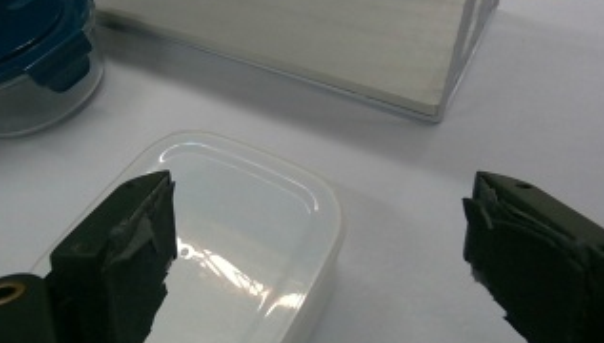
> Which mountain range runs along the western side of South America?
The Andes run along the western side of South America.
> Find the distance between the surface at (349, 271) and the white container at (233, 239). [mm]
Around 85 mm
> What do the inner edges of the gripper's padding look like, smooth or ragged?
The inner edges of the padding look ragged and torn.
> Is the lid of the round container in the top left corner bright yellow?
No, it's blue.
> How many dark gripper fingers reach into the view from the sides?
Two dark gripper fingers are in view.
